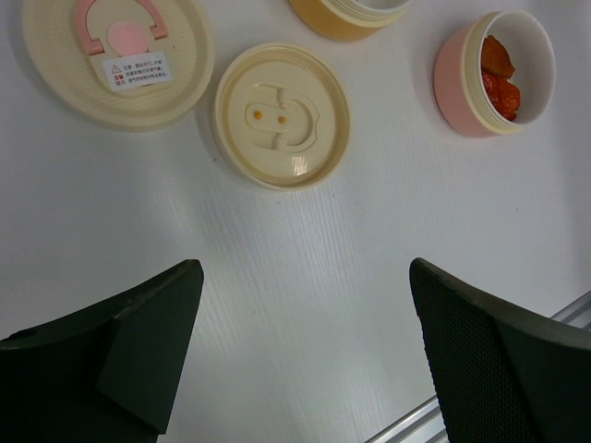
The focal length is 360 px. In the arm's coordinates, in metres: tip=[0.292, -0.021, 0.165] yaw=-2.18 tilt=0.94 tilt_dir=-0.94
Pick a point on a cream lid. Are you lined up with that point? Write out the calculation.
Cream lid: pixel (282, 119)
Going straight down, the gripper lands at: (230, 245)
Gap right in the picture ~ 0.041 m
Gap up in the picture ~ 0.103 m
Picture right, in the arm's axes = (cos(yaw), sin(yaw)) = (cos(-2.18), sin(-2.18)) = (-0.572, -0.820)
Picture up, in the arm's axes = (-sin(yaw), cos(yaw)) = (0.820, -0.572)
Move = gap right * picture right + gap up * picture up = 0.041 * (-0.572, -0.820) + 0.103 * (0.820, -0.572) = (0.061, -0.093) m
Goal = tip + move = (0.292, -0.021) + (0.061, -0.093) = (0.353, -0.114) m
Distance to move = sqrt(0.061**2 + (-0.093)**2) = 0.111 m
Lined up (within 0.02 m)? 0.111 >= 0.02, so no
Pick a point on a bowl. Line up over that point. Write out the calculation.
Bowl: pixel (466, 108)
Going straight down, the gripper lands at: (230, 245)
Gap right in the picture ~ 0.216 m
Gap up in the picture ~ 0.125 m
Picture right, in the arm's axes = (cos(yaw), sin(yaw)) = (cos(-2.18), sin(-2.18)) = (-0.572, -0.820)
Picture up, in the arm's axes = (-sin(yaw), cos(yaw)) = (0.820, -0.572)
Move = gap right * picture right + gap up * picture up = 0.216 * (-0.572, -0.820) + 0.125 * (0.820, -0.572) = (-0.021, -0.249) m
Goal = tip + move = (0.292, -0.021) + (-0.021, -0.249) = (0.271, -0.270) m
Distance to move = sqrt((-0.021)**2 + (-0.249)**2) = 0.250 m
Lined up to begin with (within 0.02 m)? 0.250 >= 0.02, so no
